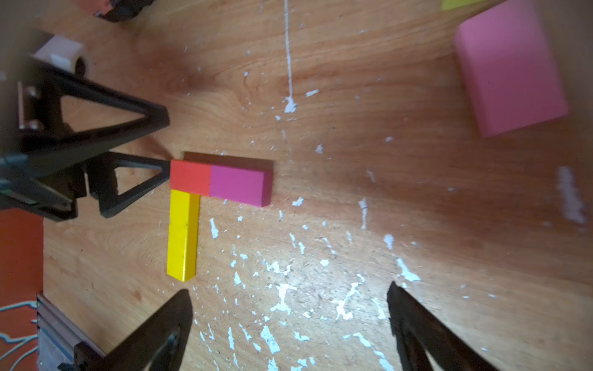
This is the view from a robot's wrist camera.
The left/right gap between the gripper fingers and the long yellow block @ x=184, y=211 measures 11.5 cm to the left.
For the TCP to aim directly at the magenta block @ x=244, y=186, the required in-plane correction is 4.2 cm to the left and 0.3 cm up.
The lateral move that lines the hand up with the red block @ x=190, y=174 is 10.5 cm to the left.
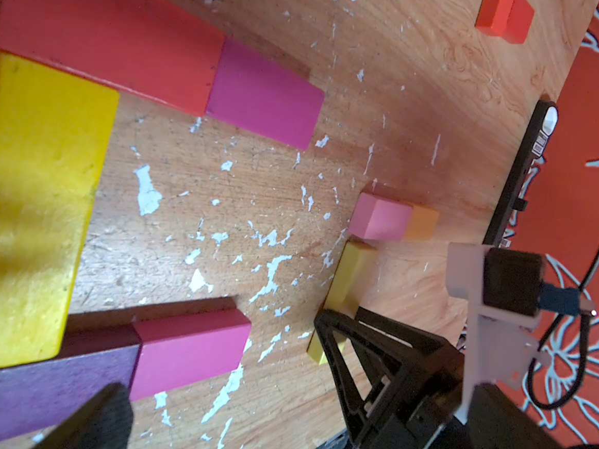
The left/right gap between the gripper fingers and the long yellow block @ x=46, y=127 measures 7.1 cm to the left.
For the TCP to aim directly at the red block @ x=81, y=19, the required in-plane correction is 5.9 cm to the left and 8.7 cm up.
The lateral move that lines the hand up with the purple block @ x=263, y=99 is 1.4 cm to the left.
